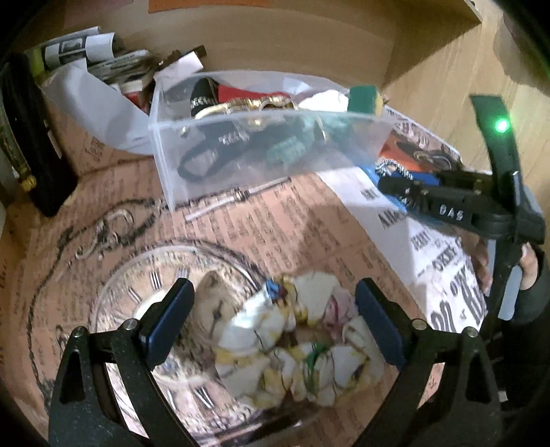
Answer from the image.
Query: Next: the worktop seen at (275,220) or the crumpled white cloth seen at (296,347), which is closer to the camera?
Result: crumpled white cloth
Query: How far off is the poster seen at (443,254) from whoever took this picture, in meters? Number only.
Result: 0.156
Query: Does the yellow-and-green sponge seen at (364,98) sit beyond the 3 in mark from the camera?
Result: yes
